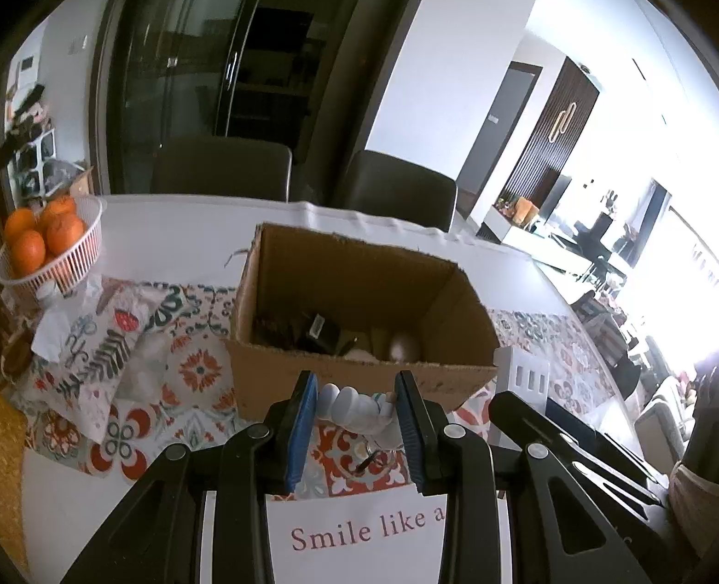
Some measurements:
what's the gap in depth from point x=298, y=430 to point x=375, y=355
A. 28.4cm B. 13.3cm
Answer: A. 28.4cm
For this image, is the camera closer to point x=551, y=299 or not, when compared with point x=396, y=133?
A. No B. Yes
Answer: B. Yes
Give the 3D distance separating point x=551, y=299 and point x=375, y=355.
A. 66.2cm B. 37.6cm
Answer: A. 66.2cm
